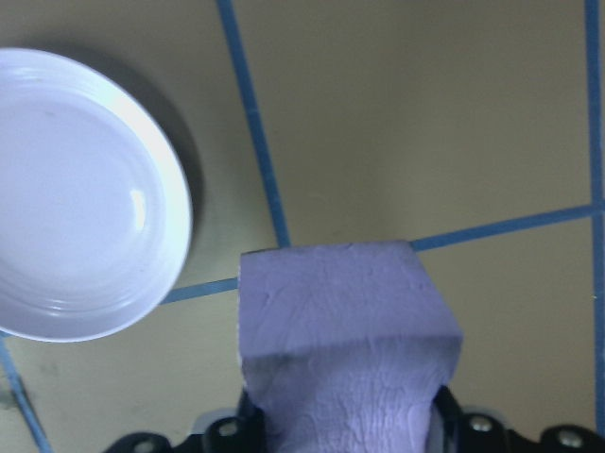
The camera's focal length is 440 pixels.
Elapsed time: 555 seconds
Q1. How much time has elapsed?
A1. 555 seconds

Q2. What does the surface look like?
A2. It is a tan or brownish surface crossed by blue lines that form a grid.

Q3. From this vantage point, how far off is the brown table at (424, 113)? Measure in inches.
A3. 12.1 inches.

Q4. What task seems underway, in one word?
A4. Placing

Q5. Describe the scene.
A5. A black gripper at the bottom of the view appears to hold a wrinkled purple block-like object. A round, pale plate or shallow dish sits at the left on a tan surface marked with blue grid lines.

Q6. how far away is the brown table at (424, 113) from the lavender plate at (81, 192)
Measure in inches.
A6. 9.9 inches.

